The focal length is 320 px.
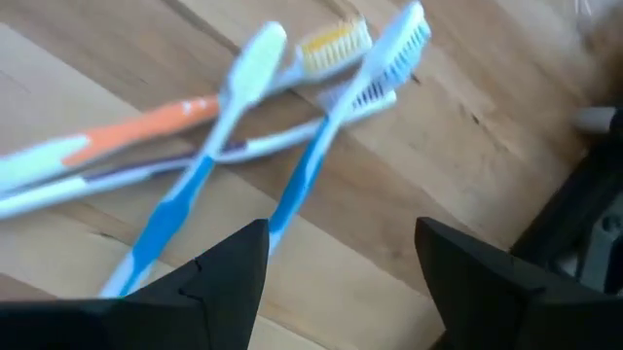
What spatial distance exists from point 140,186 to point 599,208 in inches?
7.64

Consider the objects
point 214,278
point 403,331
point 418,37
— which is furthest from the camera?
point 403,331

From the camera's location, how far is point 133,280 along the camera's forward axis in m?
0.116

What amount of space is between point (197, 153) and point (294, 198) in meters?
0.041

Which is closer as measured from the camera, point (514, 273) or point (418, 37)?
point (514, 273)

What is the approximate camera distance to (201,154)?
112 millimetres

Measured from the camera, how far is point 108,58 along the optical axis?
0.107 m

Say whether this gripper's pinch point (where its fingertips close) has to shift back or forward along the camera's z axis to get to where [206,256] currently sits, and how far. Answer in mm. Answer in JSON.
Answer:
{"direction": "back", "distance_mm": 35}

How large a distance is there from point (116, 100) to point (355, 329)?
0.140 meters

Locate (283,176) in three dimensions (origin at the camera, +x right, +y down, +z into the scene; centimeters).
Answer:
(-1.4, 0.1, 12.8)

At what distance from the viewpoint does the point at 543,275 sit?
0.065 meters

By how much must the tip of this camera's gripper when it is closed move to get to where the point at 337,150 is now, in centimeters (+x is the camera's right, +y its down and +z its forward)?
(-0.3, -2.9, 2.1)

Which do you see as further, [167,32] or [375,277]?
[375,277]

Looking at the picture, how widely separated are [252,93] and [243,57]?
0.012 meters

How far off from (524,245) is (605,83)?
90mm

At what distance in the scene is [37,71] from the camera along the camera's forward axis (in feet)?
0.339

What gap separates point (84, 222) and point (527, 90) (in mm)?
195

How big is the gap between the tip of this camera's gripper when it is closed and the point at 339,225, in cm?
2.8

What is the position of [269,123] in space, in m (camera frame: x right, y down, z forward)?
(-0.019, -0.020, 0.123)

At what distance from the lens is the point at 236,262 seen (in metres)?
0.073

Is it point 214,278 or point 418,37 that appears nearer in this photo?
point 214,278

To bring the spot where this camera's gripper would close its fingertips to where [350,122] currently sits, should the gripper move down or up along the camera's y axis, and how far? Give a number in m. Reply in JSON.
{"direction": "up", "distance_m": 0.040}

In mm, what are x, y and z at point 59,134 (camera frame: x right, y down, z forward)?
(-90, -14, 108)

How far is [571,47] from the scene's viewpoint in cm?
14.5

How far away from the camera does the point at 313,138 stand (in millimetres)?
116

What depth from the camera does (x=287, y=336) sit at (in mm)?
143

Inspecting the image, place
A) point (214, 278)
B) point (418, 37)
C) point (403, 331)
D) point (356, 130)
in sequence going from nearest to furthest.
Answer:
1. point (214, 278)
2. point (418, 37)
3. point (356, 130)
4. point (403, 331)
